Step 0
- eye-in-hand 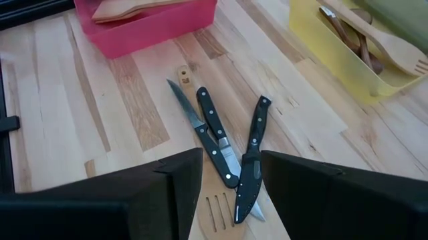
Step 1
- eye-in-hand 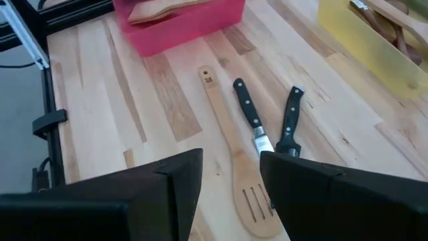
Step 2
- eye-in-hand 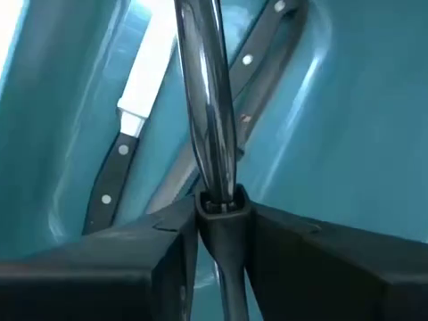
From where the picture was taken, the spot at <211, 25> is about 8.5 centimeters away.
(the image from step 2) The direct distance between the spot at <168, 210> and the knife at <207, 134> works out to 2.7 centimeters.
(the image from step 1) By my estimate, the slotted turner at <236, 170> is 32.6 centimeters from the camera.
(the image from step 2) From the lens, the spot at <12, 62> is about 12.0 centimeters away.
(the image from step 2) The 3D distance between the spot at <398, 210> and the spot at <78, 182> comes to 19.7 centimeters.
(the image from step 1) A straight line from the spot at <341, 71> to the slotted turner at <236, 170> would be 26.5 centimeters long.
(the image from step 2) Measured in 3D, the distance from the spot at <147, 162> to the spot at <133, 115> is 3.6 centimeters.
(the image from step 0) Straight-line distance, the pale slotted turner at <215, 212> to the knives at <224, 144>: 9.8 centimeters.
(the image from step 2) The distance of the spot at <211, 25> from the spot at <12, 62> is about 9.4 centimeters.
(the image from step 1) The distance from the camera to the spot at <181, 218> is 7.1 centimeters.
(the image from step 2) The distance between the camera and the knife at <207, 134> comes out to 9.2 centimeters.
